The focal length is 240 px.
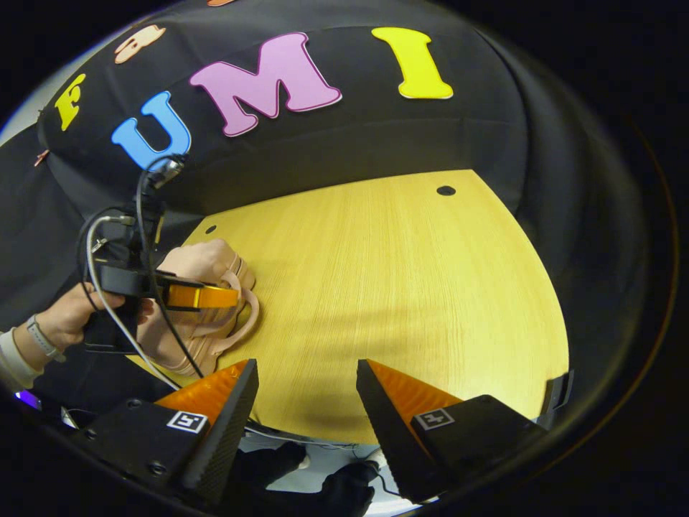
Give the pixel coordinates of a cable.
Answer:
(143, 355)

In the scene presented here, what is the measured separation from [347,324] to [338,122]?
0.570m

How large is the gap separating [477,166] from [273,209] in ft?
2.407

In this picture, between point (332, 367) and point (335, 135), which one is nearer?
point (332, 367)

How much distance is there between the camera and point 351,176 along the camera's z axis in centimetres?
71.1

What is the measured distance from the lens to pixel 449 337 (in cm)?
31.1

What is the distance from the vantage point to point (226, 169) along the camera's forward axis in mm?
652

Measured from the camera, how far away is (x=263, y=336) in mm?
392

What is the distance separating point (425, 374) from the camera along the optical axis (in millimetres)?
278

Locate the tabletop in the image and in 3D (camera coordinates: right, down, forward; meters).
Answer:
(413, 286), at (0.126, 0.057, 0.401)

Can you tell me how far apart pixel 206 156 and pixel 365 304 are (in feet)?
2.312

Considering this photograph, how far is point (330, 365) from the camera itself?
1.066 feet

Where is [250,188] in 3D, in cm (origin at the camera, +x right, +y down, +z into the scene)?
(-33.5, -29.7, 75.2)

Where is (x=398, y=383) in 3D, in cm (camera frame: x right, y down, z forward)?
(3.5, 8.0, 11.1)

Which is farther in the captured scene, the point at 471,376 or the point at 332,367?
the point at 332,367

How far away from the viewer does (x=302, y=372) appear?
0.323m

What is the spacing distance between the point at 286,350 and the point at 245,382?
0.279 meters

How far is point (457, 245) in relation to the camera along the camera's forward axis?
1.463ft

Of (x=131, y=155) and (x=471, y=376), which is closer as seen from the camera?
(x=471, y=376)
